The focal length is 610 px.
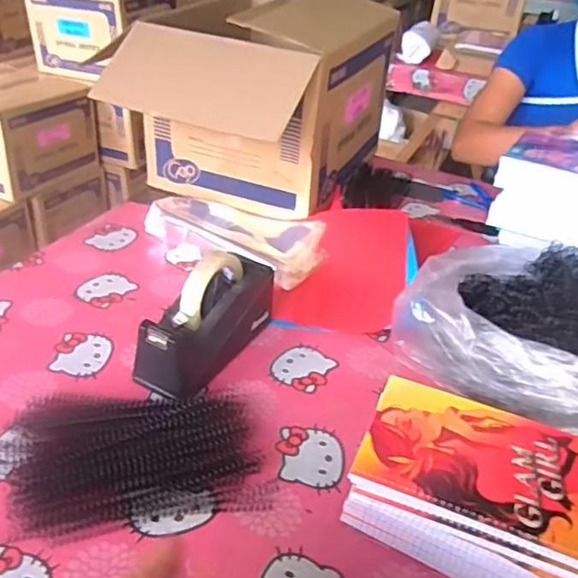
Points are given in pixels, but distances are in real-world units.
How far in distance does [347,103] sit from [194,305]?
1.860ft

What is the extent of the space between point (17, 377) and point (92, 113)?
5.960 ft

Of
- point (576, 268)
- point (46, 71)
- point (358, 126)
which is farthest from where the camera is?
point (46, 71)

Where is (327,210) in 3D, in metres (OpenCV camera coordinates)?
(0.070, -0.140, 1.093)

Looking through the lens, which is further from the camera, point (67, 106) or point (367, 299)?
point (67, 106)

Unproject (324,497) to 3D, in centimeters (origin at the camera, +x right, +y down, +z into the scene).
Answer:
(3.6, 21.2, 61.6)

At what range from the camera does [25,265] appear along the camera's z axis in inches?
36.85

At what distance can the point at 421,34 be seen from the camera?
2.33 metres

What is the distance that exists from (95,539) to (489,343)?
46.3 cm

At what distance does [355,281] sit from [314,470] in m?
0.35

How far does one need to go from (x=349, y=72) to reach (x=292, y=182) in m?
0.21

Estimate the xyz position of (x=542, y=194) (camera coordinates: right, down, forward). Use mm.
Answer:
(353, -131, 853)

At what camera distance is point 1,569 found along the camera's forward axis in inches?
20.68

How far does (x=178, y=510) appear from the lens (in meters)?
0.59

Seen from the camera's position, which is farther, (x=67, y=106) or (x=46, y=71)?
(x=46, y=71)

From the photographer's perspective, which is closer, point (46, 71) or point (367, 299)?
point (367, 299)

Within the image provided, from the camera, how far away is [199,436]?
24.95 inches

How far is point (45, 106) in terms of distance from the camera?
2.10 m

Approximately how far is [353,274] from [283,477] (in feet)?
1.28

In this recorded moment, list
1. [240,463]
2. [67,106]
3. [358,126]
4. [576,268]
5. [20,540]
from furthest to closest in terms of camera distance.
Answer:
[67,106]
[358,126]
[576,268]
[240,463]
[20,540]

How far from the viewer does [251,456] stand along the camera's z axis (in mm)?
627

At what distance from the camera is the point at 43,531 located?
55.2cm

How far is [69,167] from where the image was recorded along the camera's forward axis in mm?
2317
